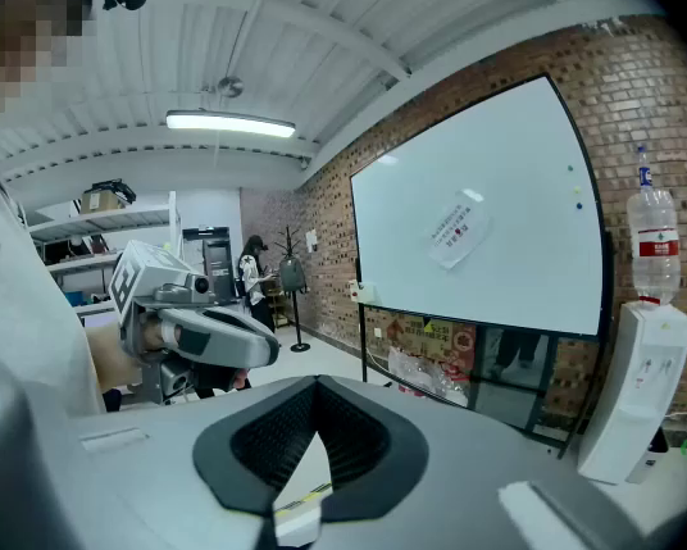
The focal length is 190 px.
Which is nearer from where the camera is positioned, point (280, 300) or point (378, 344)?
point (378, 344)

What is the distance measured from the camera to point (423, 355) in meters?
1.130

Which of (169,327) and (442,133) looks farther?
(442,133)

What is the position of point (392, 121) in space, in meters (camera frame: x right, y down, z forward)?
(0.478, -1.404, 1.517)

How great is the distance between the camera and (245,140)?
77.14 inches

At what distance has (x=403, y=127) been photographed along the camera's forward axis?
4.780 feet

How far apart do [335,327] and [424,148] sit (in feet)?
7.456

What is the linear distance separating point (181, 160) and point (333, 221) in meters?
2.172

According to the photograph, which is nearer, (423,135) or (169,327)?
(169,327)

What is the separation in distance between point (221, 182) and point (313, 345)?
8.726ft

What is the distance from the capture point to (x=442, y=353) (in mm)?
1019

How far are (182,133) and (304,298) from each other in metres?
2.875

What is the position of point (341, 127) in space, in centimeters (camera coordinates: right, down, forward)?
(1.3, -174.8, 200.6)

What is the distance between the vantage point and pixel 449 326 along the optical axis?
0.986 metres

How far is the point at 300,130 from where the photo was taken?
209.4 cm

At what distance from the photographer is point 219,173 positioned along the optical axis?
83.35 inches

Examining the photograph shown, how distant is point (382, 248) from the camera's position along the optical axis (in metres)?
1.116

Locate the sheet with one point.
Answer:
[458, 228]
